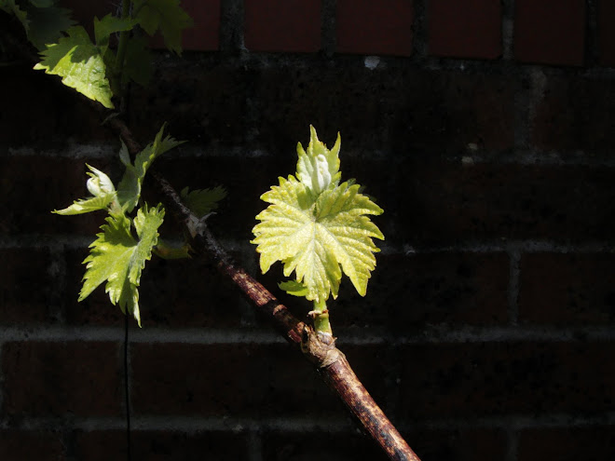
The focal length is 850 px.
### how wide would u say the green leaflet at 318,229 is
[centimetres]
I'd put it at 7.4 cm.

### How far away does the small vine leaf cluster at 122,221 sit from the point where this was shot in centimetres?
The depth is 52.4 cm.

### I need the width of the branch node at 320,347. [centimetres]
I'd estimate 1.9 cm.

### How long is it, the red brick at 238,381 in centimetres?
Looks like 19.9 cm.

